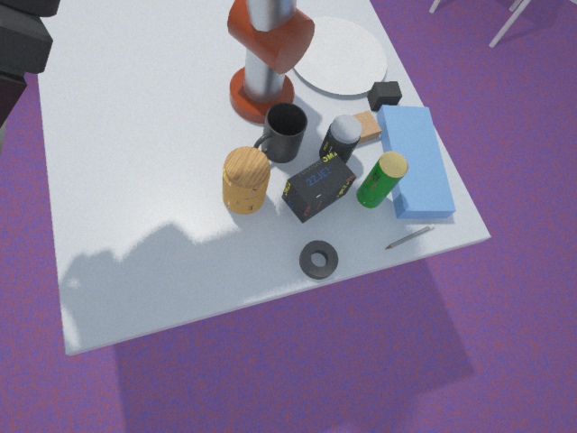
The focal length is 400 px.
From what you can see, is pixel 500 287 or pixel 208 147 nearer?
pixel 208 147

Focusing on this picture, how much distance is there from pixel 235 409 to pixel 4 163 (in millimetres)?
1214

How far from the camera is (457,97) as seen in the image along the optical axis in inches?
77.77

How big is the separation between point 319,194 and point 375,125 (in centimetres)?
24.7

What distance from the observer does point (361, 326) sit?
56.45 inches

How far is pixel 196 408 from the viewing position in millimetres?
1244

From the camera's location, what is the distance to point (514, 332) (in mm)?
1520

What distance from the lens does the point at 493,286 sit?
158.5cm

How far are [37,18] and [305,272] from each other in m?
0.525

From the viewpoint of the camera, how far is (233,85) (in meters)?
0.820

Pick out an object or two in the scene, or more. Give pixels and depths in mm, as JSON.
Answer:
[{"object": "jar", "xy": [245, 179], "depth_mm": 641}, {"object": "block", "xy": [384, 95], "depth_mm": 857}, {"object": "pencil", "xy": [410, 236], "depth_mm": 774}]

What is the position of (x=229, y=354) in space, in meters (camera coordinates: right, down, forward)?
(-0.197, 0.462, 1.323)

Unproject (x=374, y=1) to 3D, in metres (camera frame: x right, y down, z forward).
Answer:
(0.471, -1.177, 2.169)

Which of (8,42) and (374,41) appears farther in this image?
(374,41)

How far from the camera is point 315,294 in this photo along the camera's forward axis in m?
1.454

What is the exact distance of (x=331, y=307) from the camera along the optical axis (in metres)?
1.444

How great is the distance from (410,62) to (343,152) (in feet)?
4.977

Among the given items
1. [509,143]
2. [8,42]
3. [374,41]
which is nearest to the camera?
[8,42]
